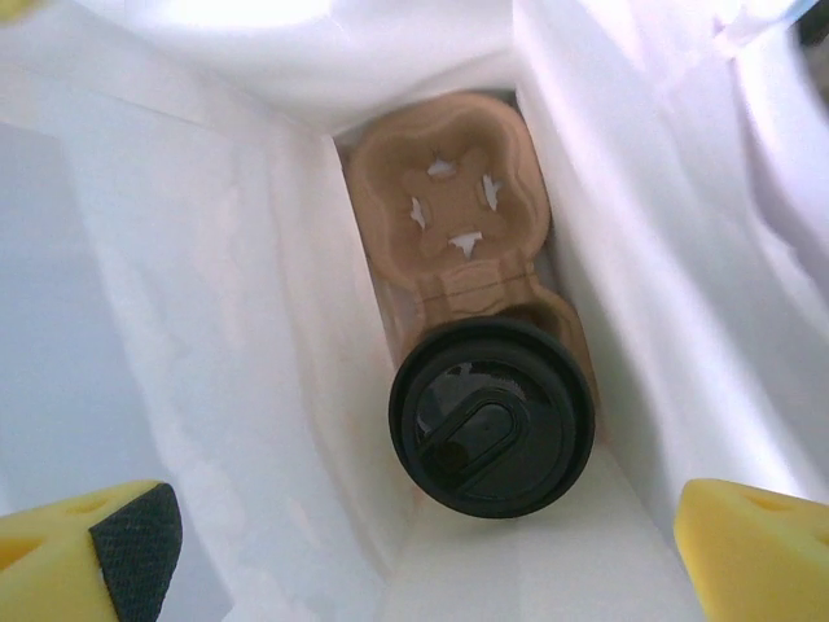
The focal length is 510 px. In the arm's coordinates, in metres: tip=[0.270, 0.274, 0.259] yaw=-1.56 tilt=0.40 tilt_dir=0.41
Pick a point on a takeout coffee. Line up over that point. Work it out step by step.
Takeout coffee: pixel (492, 417)
Going straight down, the gripper lands at: (468, 373)
Offset right in the image ≈ 0.010 m
Offset up in the image ≈ -0.019 m
Image right, in the arm's axes = (cos(yaw), sin(yaw)) = (cos(-1.56), sin(-1.56)) = (0.011, -1.000)
Image up, in the arm's axes = (-sin(yaw), cos(yaw)) = (1.000, 0.011)
Move = offset right · image right + offset up · image up = 0.010 · (0.011, -1.000) + (-0.019) · (1.000, 0.011) = (-0.019, -0.010) m
Goal = tip + move = (0.270, 0.274) + (-0.019, -0.010) = (0.251, 0.264) m
Length of the move = √((-0.019)² + (-0.010)²) = 0.021 m
Lined up already (within 0.02 m)? 0.021 ≥ 0.02, so no
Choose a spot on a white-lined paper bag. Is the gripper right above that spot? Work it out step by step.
White-lined paper bag: pixel (194, 324)
Going straight down, the gripper lands at: (468, 373)
Offset right in the image ≈ -0.079 m
Offset up in the image ≈ 0.027 m
Image right, in the arm's axes = (cos(yaw), sin(yaw)) = (cos(-1.56), sin(-1.56)) = (0.011, -1.000)
Image up, in the arm's axes = (-sin(yaw), cos(yaw)) = (1.000, 0.011)
Move = offset right · image right + offset up · image up = -0.079 · (0.011, -1.000) + 0.027 · (1.000, 0.011) = (0.026, 0.079) m
Goal = tip + move = (0.270, 0.274) + (0.026, 0.079) = (0.296, 0.353) m
Length of the move = √(0.026² + 0.079²) = 0.083 m
Lined up (within 0.02 m)? 0.083 ≥ 0.02, so no
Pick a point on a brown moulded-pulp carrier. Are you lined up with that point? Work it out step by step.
Brown moulded-pulp carrier: pixel (441, 195)
Going straight down, the gripper lands at: (468, 373)
Offset right in the image ≈ -0.027 m
Offset up in the image ≈ 0.090 m
Image right, in the arm's axes = (cos(yaw), sin(yaw)) = (cos(-1.56), sin(-1.56)) = (0.011, -1.000)
Image up, in the arm's axes = (-sin(yaw), cos(yaw)) = (1.000, 0.011)
Move = offset right · image right + offset up · image up = -0.027 · (0.011, -1.000) + 0.090 · (1.000, 0.011) = (0.090, 0.028) m
Goal = tip + move = (0.270, 0.274) + (0.090, 0.028) = (0.360, 0.302) m
Length of the move = √(0.090² + 0.028²) = 0.094 m
Lined up (within 0.02 m)? 0.094 ≥ 0.02, so no
